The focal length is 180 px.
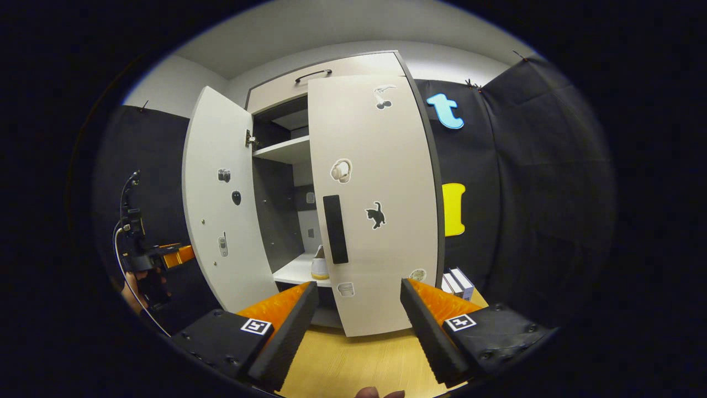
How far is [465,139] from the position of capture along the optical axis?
31.01 inches

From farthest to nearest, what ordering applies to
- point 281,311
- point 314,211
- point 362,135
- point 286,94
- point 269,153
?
point 314,211
point 269,153
point 286,94
point 362,135
point 281,311

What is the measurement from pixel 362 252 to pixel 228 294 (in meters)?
0.354

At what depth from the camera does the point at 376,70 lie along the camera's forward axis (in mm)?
355

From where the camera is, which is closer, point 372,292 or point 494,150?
point 372,292

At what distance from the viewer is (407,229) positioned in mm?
360

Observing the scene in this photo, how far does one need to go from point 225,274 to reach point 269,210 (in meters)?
0.292

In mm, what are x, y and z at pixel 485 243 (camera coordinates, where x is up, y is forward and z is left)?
(-269, 812, -775)

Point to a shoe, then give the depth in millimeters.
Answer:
(320,266), 482 millimeters

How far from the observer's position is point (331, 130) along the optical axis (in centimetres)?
34.6

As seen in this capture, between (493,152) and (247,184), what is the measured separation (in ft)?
3.926

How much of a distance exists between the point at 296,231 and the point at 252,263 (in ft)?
1.072

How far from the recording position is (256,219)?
1.512ft

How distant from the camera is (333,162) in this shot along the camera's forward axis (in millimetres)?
350

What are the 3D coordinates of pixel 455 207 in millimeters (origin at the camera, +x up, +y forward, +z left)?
(-25, 832, -543)

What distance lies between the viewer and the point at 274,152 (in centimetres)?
48.9

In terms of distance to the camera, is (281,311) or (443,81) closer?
(281,311)

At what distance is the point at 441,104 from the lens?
793 millimetres
